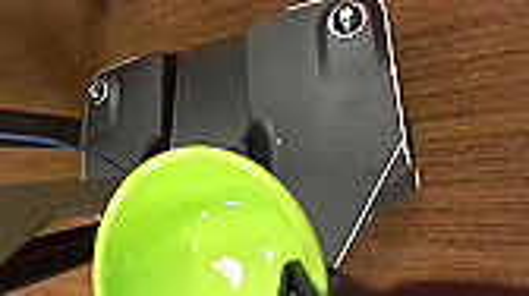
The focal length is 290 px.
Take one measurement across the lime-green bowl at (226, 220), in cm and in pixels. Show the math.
Actual size ≈ 10.5 cm
Edges: (102, 220), (307, 220)
Size in the image = 307 - 102 = 205 px
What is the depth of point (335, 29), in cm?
43.0
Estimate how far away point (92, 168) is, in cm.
62.7
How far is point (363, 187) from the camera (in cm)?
38.9
